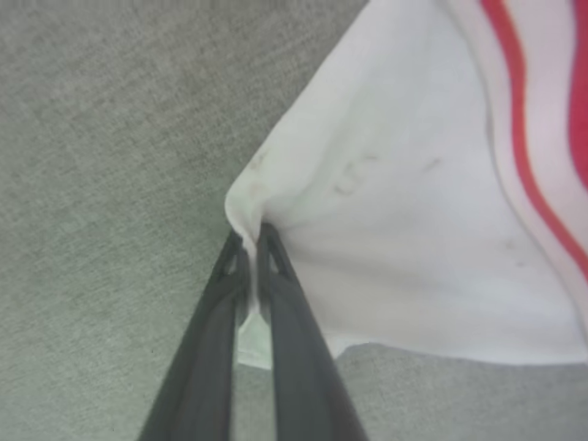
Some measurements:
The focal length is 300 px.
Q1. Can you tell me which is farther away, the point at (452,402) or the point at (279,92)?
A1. the point at (452,402)

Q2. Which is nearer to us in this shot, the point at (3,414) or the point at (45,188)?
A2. the point at (45,188)

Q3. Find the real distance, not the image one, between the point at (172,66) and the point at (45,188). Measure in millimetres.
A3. about 57 mm

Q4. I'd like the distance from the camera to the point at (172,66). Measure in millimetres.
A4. about 76 mm

